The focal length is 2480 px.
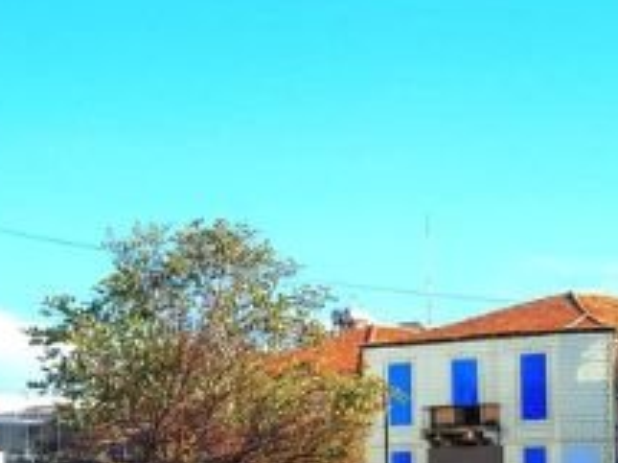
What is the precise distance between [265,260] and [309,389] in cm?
320

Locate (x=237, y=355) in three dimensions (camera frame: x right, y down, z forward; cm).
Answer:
(-138, 238, 4799)

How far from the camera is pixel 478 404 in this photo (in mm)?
70376

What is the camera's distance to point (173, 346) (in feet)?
156

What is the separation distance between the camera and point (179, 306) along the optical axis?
4899 centimetres

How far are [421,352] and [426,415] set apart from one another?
201cm

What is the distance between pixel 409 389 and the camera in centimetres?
7214

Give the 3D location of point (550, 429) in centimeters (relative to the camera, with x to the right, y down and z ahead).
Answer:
(676, 555, 6931)

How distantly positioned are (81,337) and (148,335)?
1.34 meters

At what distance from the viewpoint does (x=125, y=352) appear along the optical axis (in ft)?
158

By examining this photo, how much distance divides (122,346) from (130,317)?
84cm

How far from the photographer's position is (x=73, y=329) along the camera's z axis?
4881 centimetres

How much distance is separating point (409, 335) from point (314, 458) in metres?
26.5

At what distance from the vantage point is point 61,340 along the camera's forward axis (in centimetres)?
4920

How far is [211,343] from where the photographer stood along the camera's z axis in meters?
47.9

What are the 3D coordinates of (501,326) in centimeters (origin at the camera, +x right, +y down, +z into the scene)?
(553, 272, 7104)

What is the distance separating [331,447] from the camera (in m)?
47.9
